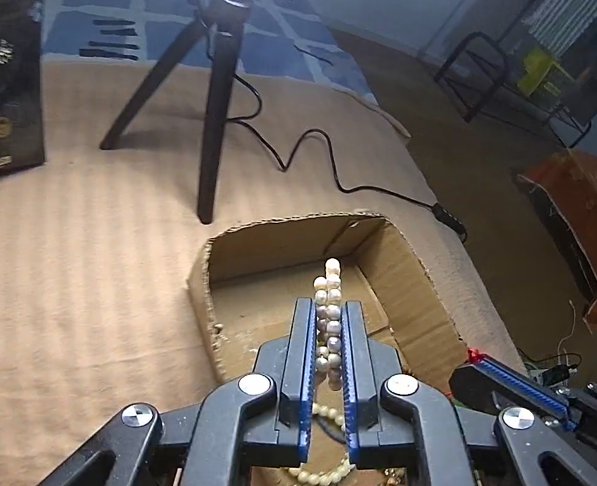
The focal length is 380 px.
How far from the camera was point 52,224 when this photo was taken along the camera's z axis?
24.5 centimetres

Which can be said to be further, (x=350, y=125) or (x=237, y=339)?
(x=350, y=125)

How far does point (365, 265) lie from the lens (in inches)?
13.22

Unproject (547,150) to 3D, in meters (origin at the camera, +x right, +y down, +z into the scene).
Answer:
(1.668, -0.597, 2.082)

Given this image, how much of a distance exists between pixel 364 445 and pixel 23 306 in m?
0.243

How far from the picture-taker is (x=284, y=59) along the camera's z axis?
0.546m

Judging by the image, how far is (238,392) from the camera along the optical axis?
79 mm

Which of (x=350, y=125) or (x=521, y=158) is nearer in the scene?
(x=350, y=125)

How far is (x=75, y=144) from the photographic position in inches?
11.44

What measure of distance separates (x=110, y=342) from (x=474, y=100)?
6.946 ft

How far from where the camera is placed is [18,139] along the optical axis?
225mm

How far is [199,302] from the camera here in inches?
9.14

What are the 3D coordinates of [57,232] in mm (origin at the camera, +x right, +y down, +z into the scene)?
(-183, -4, 244)

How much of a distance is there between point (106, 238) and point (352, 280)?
0.683ft

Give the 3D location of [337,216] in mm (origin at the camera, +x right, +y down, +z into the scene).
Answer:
(29, -20, 283)

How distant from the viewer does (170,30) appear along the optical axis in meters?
0.472

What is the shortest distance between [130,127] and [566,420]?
391mm

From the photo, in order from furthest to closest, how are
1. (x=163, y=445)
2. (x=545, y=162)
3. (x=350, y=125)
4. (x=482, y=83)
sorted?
(x=482, y=83) → (x=545, y=162) → (x=350, y=125) → (x=163, y=445)

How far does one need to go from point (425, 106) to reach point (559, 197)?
0.718m

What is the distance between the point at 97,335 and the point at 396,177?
15.37 inches

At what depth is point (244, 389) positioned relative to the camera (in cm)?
8.0

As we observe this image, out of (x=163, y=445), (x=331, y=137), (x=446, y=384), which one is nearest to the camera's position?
(x=163, y=445)

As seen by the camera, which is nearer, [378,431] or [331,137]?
[378,431]
